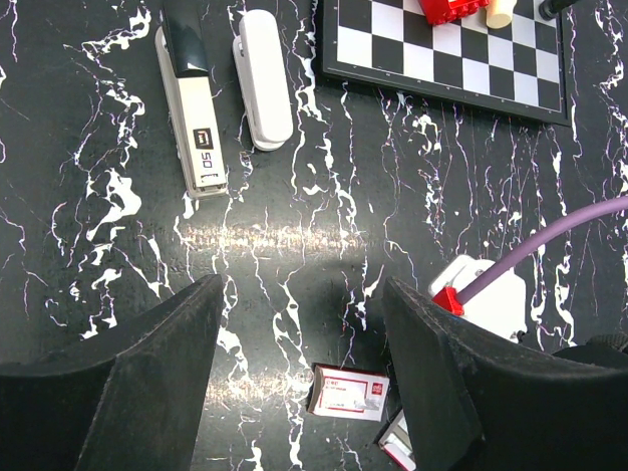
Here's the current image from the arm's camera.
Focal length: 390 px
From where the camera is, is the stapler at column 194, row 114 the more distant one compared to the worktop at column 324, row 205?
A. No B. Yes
A
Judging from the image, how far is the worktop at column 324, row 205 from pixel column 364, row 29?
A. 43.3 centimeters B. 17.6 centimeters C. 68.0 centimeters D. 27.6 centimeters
B
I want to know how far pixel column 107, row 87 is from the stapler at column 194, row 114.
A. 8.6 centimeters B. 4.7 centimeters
A
